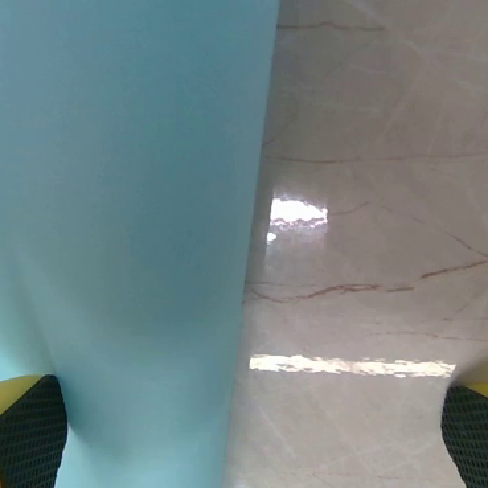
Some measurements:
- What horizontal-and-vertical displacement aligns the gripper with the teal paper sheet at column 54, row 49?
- Left by 28 millimetres and up by 61 millimetres.
